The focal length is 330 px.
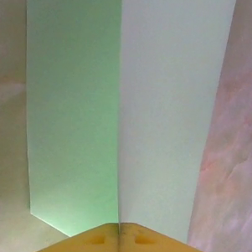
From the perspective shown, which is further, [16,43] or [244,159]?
[244,159]

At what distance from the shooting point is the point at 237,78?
0.602 ft

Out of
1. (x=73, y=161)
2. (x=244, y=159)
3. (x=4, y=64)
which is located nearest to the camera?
(x=4, y=64)

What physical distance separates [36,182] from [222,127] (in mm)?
121

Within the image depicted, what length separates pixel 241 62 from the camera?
18.1 centimetres

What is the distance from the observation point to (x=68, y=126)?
0.102 m

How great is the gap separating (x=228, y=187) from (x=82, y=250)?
0.166m

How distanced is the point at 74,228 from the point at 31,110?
0.147 ft

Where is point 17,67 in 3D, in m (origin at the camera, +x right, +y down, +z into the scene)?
(-0.029, -0.016, 0.088)

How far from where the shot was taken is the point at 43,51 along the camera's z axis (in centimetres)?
9.0

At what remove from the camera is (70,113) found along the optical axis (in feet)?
0.332

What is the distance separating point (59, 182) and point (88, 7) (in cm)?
5.5

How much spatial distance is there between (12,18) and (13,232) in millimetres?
65

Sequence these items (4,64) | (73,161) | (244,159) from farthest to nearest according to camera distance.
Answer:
(244,159) > (73,161) > (4,64)

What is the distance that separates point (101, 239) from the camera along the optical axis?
0.267 feet

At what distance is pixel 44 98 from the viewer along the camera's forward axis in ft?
0.311

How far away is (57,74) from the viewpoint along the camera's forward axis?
0.095 metres

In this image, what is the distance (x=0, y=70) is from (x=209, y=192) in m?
0.153

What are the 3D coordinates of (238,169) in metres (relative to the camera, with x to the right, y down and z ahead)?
(0.076, 0.029, 0.225)

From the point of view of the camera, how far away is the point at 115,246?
0.252ft

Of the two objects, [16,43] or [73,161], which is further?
[73,161]

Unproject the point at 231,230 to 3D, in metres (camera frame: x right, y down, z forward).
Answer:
(0.078, 0.078, 0.249)
